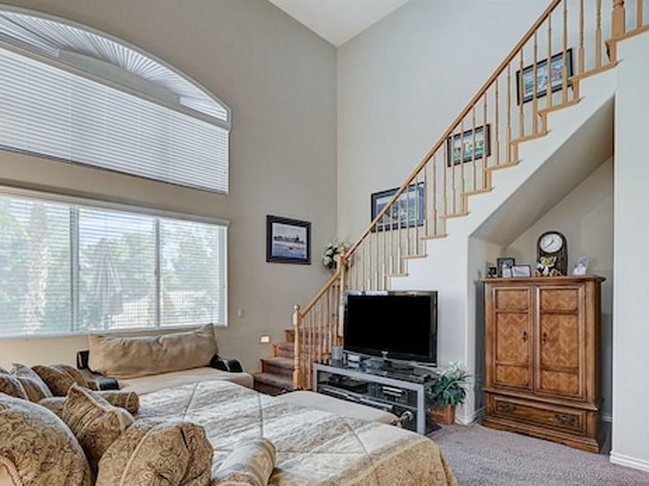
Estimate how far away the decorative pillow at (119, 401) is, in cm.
185.0
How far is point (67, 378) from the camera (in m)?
2.11
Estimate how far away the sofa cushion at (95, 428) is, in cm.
115.0
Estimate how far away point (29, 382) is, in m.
1.74
